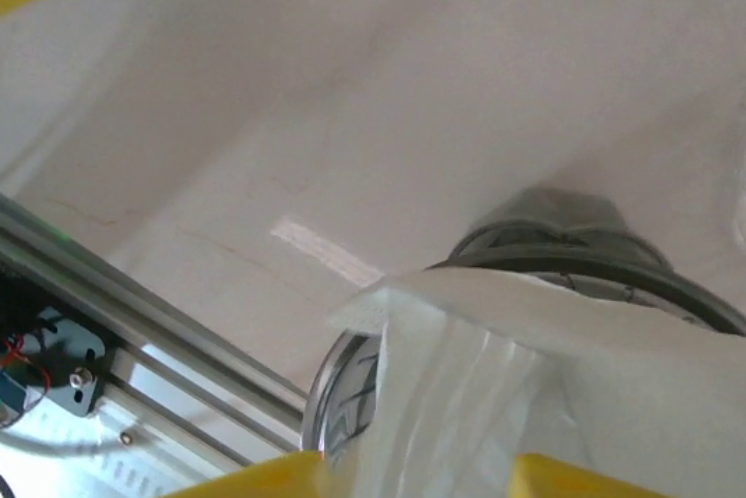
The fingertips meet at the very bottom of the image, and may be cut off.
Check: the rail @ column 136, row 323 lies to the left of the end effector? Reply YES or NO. YES
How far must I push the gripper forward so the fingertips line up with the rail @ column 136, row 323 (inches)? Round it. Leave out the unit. 9
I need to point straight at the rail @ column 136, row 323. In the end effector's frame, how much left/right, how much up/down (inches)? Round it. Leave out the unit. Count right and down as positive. [-7, 4]
